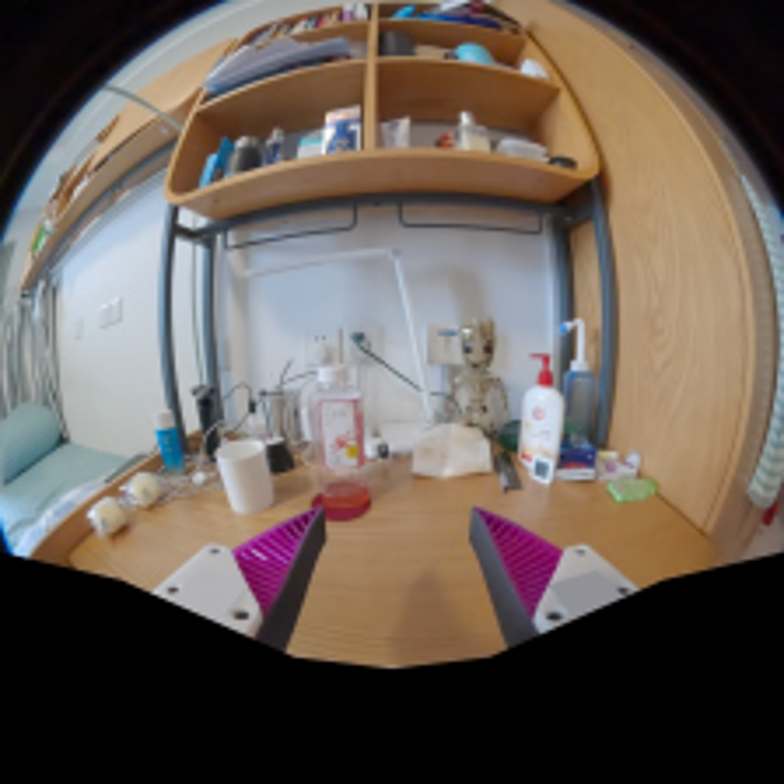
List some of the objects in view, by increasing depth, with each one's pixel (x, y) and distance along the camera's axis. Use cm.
1. green soap: [621, 491]; 34.1 cm
2. white cup: [246, 477]; 36.2 cm
3. clear pink pump bottle: [337, 407]; 36.4 cm
4. blue bottle: [274, 148]; 38.7 cm
5. blue bottle: [169, 446]; 43.1 cm
6. white lotion bottle: [540, 432]; 45.4 cm
7. white tissue pack: [446, 449]; 48.5 cm
8. blue bottle: [579, 383]; 49.3 cm
9. groot figurine: [474, 383]; 54.4 cm

